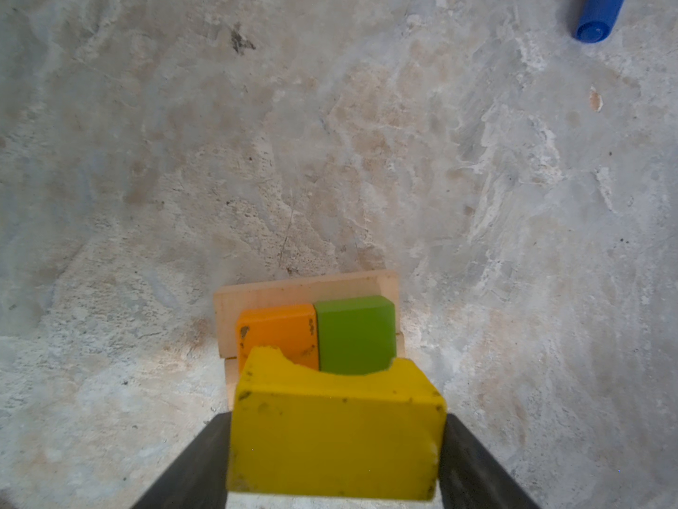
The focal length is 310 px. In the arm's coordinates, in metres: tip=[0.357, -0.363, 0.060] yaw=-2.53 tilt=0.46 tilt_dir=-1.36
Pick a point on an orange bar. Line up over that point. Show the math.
Orange bar: pixel (284, 326)
Going straight down, the gripper lands at: (330, 431)
Error right in the picture: about -0.013 m
Error up in the picture: about 0.024 m
Picture right, in the arm's axes = (cos(yaw), sin(yaw)) = (cos(-2.53), sin(-2.53)) = (-0.819, -0.574)
Picture up, in the arm's axes = (-sin(yaw), cos(yaw)) = (0.574, -0.819)
Move = error right * picture right + error up * picture up = -0.013 * (-0.819, -0.574) + 0.024 * (0.574, -0.819) = (0.024, -0.012) m
New position = tip + move = (0.357, -0.363) + (0.024, -0.012) = (0.381, -0.375) m
Length of the move = sqrt(0.024^2 + (-0.012)^2) = 0.027 m
Lined up before moving (within 0.02 m)? 0.027 >= 0.02, so no
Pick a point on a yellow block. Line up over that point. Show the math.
Yellow block: pixel (325, 434)
Going straight down, the gripper lands at: (330, 431)
Error right in the picture: about -0.004 m
Error up in the picture: about 0.005 m
Picture right, in the arm's axes = (cos(yaw), sin(yaw)) = (cos(-2.53), sin(-2.53)) = (-0.819, -0.574)
Picture up, in the arm's axes = (-sin(yaw), cos(yaw)) = (0.574, -0.819)
Move = error right * picture right + error up * picture up = -0.004 * (-0.819, -0.574) + 0.005 * (0.574, -0.819) = (0.006, -0.002) m
New position = tip + move = (0.357, -0.363) + (0.006, -0.002) = (0.363, -0.365) m
Length of the move = sqrt(0.006^2 + (-0.002)^2) = 0.006 m
Lined up before moving (within 0.02 m)? 0.006 < 0.02, so yes
